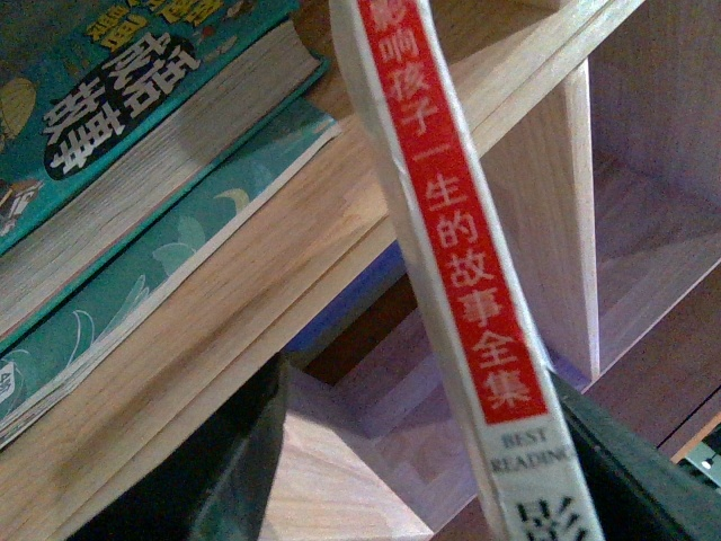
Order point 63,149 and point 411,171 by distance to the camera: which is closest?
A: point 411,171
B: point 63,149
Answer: A
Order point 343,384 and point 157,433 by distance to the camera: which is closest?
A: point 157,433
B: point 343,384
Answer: A
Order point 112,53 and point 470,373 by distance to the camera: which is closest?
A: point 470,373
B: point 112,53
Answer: A
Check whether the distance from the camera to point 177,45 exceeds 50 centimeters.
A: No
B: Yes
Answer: A
